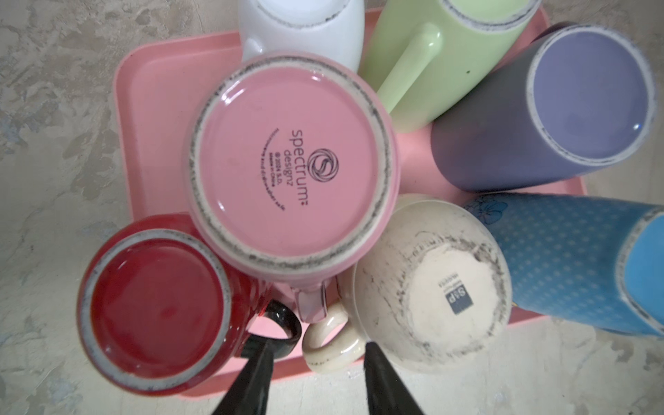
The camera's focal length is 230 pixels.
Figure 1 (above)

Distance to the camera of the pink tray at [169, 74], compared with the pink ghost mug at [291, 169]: farther.
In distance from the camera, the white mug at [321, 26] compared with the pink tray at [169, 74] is closer.
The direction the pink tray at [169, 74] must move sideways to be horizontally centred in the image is right.
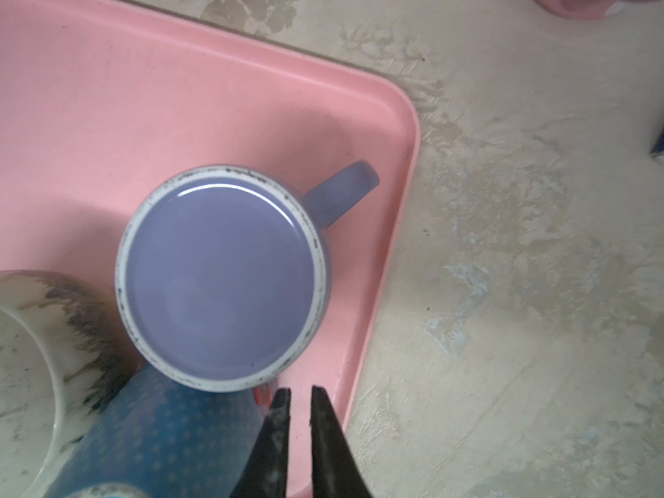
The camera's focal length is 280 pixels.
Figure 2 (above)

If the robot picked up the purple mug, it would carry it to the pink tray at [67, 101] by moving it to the left in the frame.
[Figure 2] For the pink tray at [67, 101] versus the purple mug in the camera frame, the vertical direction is up.
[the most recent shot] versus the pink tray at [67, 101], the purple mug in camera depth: closer
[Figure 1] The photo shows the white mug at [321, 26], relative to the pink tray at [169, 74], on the right.
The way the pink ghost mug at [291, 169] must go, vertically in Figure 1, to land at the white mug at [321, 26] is up.
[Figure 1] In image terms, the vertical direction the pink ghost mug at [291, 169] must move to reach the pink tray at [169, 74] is up.
